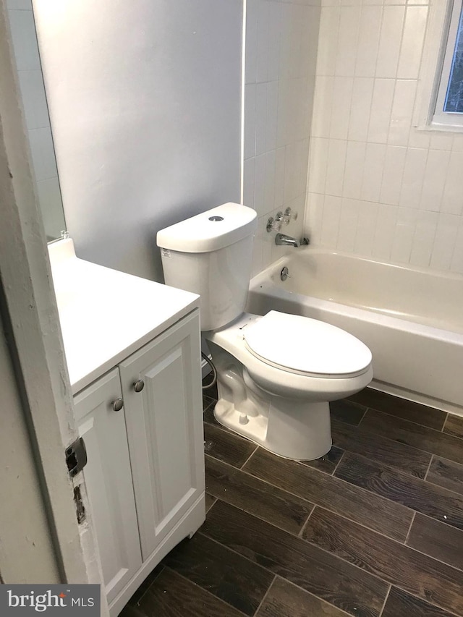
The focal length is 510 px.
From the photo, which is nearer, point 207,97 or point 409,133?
point 207,97

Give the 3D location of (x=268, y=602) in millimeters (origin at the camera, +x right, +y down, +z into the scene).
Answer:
(103, 816, 1415)

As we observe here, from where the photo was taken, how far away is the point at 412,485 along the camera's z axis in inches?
70.4

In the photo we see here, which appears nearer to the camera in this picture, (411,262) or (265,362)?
(265,362)

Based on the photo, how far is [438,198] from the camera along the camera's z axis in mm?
2418

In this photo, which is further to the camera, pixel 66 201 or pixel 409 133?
pixel 409 133

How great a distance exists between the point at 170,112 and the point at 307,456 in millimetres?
1295

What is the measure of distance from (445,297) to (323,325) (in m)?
0.98

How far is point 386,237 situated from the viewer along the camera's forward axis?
262 cm

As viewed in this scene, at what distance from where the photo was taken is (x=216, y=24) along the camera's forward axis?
5.66ft

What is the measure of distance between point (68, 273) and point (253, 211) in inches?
29.2

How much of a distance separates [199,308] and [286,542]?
82 cm

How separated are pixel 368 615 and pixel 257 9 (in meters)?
2.02

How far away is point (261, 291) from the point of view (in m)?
2.34

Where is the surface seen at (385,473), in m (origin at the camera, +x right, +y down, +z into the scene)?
(0.55, 0.59, 1.84)

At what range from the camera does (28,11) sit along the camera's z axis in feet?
3.76

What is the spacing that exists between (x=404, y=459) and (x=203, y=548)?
820 mm

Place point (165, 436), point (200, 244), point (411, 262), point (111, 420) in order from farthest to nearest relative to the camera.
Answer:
point (411, 262) → point (200, 244) → point (165, 436) → point (111, 420)

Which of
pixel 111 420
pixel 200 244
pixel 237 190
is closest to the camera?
pixel 111 420

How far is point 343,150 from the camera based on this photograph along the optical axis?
2.57m

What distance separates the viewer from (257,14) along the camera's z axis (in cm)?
189

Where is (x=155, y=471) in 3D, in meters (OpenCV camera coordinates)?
(-0.19, 0.41, 1.29)

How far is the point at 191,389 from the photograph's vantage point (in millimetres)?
1343
